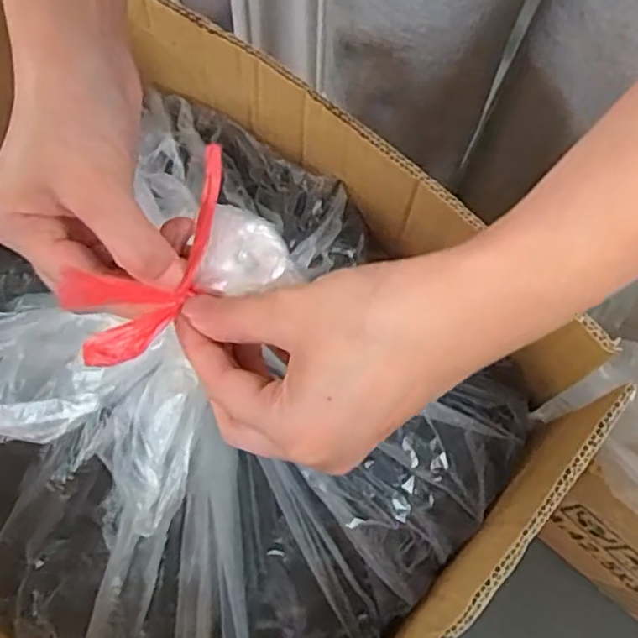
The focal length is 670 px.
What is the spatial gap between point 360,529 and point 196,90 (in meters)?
0.33

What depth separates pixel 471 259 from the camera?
21.4 centimetres

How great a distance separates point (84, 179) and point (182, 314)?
6.4 centimetres

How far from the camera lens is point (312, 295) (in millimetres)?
232

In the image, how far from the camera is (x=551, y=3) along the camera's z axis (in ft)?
1.54

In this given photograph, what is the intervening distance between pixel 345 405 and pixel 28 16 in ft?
0.62

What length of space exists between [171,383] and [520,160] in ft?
1.40

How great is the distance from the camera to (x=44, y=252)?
0.889ft

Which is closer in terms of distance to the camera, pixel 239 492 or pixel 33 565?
pixel 239 492

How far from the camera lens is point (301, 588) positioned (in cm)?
37.9

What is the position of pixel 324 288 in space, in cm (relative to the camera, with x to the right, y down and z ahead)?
(0.2, -1.1, 23.1)

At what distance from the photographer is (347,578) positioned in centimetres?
38.6

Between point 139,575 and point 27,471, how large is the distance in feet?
0.30

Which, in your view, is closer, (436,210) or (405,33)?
(436,210)

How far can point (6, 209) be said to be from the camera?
0.867 feet

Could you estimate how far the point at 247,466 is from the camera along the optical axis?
0.34 meters

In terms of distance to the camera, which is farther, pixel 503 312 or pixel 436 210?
pixel 436 210

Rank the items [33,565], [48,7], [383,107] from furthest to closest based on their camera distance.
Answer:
[383,107], [33,565], [48,7]

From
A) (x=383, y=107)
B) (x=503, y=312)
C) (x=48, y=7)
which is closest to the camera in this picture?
(x=503, y=312)

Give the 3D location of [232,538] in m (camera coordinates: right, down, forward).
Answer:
(-0.045, 0.115, 0.351)

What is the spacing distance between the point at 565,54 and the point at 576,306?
32.1cm

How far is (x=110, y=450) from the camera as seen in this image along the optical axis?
0.30 m

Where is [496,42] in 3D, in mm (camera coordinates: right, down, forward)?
(133, -208, 506)
